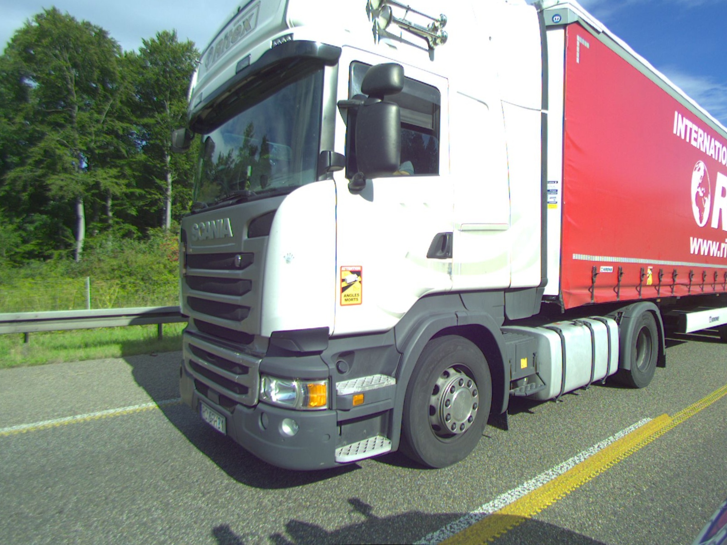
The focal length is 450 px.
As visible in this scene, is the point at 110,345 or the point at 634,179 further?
the point at 110,345

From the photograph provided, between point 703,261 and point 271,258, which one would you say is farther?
point 703,261

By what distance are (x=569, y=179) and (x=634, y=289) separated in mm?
1961

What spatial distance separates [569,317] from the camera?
499 cm

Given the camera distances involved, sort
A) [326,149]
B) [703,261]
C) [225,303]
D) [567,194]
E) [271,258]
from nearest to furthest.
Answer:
[326,149]
[271,258]
[225,303]
[567,194]
[703,261]

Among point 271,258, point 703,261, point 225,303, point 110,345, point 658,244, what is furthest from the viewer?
point 110,345

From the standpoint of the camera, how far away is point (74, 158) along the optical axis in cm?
4176

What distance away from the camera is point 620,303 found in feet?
18.3

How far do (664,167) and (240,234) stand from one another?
5.59m

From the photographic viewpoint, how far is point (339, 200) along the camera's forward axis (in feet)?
9.21

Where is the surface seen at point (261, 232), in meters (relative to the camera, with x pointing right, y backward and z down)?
(-0.68, -3.04, -0.25)

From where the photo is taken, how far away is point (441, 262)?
3.27 metres

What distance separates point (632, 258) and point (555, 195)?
1.76m

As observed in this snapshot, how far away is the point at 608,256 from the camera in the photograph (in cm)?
483

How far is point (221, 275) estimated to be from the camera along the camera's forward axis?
3.62 metres

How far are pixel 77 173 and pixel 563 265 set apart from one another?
166 ft

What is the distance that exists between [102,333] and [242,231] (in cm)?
884

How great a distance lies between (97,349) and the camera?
8021 millimetres

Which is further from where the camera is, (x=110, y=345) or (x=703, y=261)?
(x=110, y=345)

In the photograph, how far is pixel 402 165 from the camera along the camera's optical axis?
2993mm

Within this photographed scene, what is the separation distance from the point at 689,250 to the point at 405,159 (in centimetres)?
557

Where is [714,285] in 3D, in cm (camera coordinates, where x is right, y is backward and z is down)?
(596, -739, 21)

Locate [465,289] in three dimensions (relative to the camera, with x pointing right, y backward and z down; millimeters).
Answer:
(796, -3486, 126)
